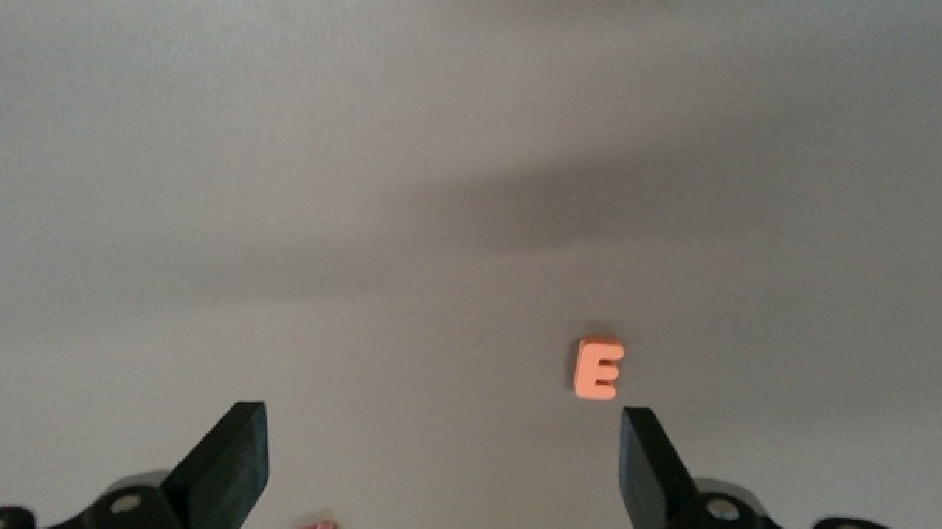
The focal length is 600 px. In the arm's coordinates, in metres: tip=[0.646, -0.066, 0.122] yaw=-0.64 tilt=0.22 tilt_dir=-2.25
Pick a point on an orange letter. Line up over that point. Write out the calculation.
Orange letter: pixel (599, 352)
Where the gripper would land: (463, 256)
Error right in the picture ~ 0.066 m
Error up in the picture ~ -0.049 m
Picture right, in the arm's axes = (cos(yaw), sin(yaw)) = (cos(-0.64), sin(-0.64)) = (0.802, -0.597)
Picture up, in the arm's axes = (-sin(yaw), cos(yaw)) = (0.597, 0.802)
Move = error right * picture right + error up * picture up = 0.066 * (0.802, -0.597) + (-0.049) * (0.597, 0.802) = (0.024, -0.079) m
New position = tip + move = (0.646, -0.066) + (0.024, -0.079) = (0.670, -0.145) m
Length of the move = sqrt(0.024**2 + (-0.079)**2) = 0.083 m
Lined up already (within 0.02 m)? 0.083 >= 0.02, so no
